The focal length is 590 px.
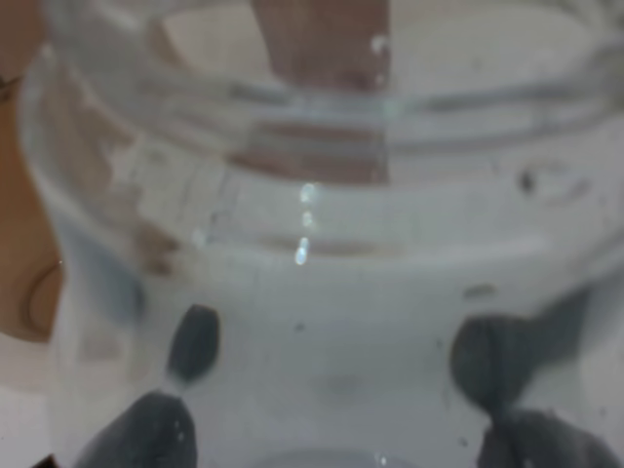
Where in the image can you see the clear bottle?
(312, 293)

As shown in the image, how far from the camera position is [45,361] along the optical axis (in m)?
0.194

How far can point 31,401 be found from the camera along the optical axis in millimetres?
184

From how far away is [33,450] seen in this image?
172 millimetres

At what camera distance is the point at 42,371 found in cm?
19.1
